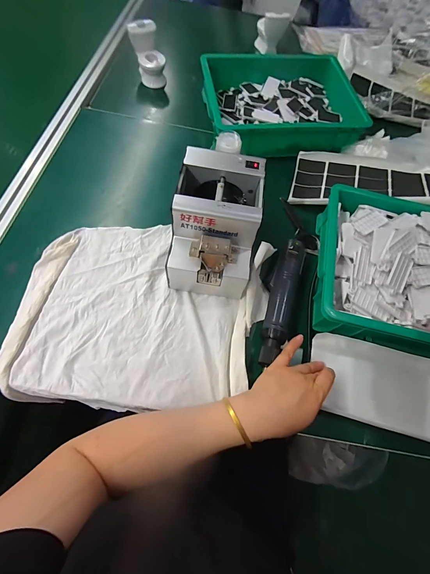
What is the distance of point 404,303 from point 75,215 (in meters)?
0.889

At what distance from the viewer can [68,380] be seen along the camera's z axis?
0.391 metres

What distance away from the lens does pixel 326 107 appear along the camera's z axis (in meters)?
0.657

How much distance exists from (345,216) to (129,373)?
1.538 ft

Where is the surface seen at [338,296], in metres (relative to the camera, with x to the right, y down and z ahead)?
(0.200, 0.015, 0.441)

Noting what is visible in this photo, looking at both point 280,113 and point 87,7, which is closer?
point 280,113

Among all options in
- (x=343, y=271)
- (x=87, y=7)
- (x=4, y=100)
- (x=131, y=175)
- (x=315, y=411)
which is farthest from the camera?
(x=4, y=100)

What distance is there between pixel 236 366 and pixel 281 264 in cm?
19.2

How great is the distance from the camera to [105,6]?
3.683 ft

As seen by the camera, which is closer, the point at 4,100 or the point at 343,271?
the point at 343,271

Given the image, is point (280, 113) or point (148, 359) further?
point (280, 113)

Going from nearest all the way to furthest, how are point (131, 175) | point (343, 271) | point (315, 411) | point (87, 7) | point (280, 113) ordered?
point (315, 411)
point (343, 271)
point (280, 113)
point (131, 175)
point (87, 7)

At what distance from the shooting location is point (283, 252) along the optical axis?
48.6cm

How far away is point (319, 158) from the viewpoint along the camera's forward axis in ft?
1.861

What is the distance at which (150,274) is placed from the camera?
1.521 feet

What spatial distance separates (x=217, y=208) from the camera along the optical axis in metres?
0.370

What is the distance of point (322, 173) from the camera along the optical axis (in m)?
0.562

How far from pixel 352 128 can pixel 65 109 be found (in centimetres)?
64.3

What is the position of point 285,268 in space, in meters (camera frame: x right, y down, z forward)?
(0.121, -0.031, 0.469)

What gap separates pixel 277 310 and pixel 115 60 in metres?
0.753

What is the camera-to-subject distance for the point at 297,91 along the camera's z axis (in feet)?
2.170

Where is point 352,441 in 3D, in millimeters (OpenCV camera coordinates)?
(199, 224, 393)

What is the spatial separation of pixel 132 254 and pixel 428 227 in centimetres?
50.9
